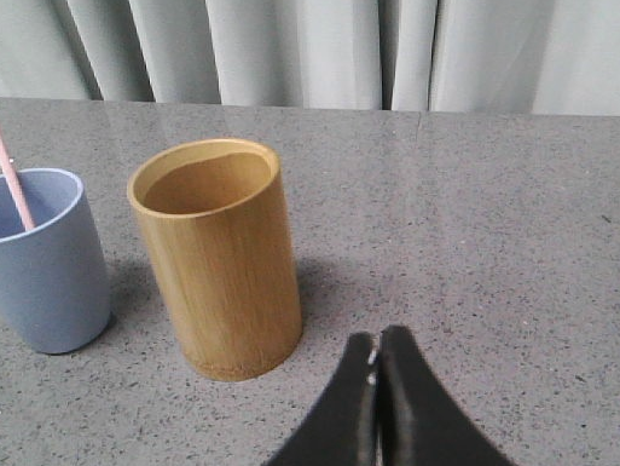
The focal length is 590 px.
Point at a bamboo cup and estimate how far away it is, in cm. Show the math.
Position in the image: (206, 199)
Edge pixels: (198, 142), (233, 380)
Size in the image = √((233 − 198)² + (380 − 142)²) = 241 px
Physical size ≈ 14.6 cm
Depth = focal length × physical size / size in the image = 590 × 14.6 / 241 = 35.7 cm
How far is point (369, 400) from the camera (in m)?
0.087
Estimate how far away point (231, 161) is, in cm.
36.3
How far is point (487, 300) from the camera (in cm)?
42.3
